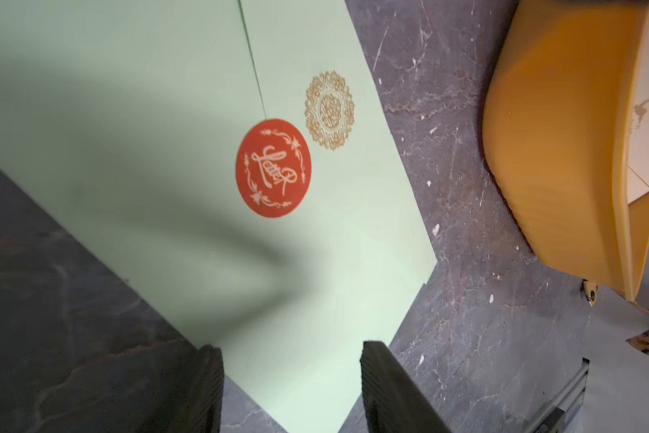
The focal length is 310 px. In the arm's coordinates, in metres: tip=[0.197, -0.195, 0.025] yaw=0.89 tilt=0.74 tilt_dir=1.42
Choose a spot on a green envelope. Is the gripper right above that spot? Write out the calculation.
Green envelope: at (69, 37)
Spot straight below the gripper: (261, 339)
Gap right in the picture ≈ -0.049 m
Gap up in the picture ≈ 0.085 m
Picture right, in the arm's axes = (cos(yaw), sin(yaw)) = (cos(0.89), sin(0.89)) = (0.629, 0.777)
Picture up, in the arm's axes = (-sin(yaw), cos(yaw)) = (-0.777, 0.629)
Move = gap right × picture right + gap up × picture up = -0.049 × (0.629, 0.777) + 0.085 × (-0.777, 0.629) = (-0.097, 0.015) m
Goal = tip + move = (0.197, -0.195) + (-0.097, 0.015) = (0.100, -0.180) m
Length of the move = √((-0.097)² + 0.015²) = 0.098 m
Lined up (within 0.02 m)? 0.098 ≥ 0.02, so no
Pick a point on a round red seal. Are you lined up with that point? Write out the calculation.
Round red seal: at (275, 152)
Spot straight below the gripper: (261, 339)
Gap right in the picture ≈ 0.006 m
Gap up in the picture ≈ 0.061 m
Picture right, in the arm's axes = (cos(yaw), sin(yaw)) = (cos(0.89), sin(0.89)) = (0.629, 0.777)
Picture up, in the arm's axes = (-sin(yaw), cos(yaw)) = (-0.777, 0.629)
Move = gap right × picture right + gap up × picture up = 0.006 × (0.629, 0.777) + 0.061 × (-0.777, 0.629) = (-0.044, 0.043) m
Goal = tip + move = (0.197, -0.195) + (-0.044, 0.043) = (0.153, -0.152) m
Length of the move = √((-0.044)² + 0.043²) = 0.062 m
Lined up (within 0.02 m)? 0.062 ≥ 0.02, so no
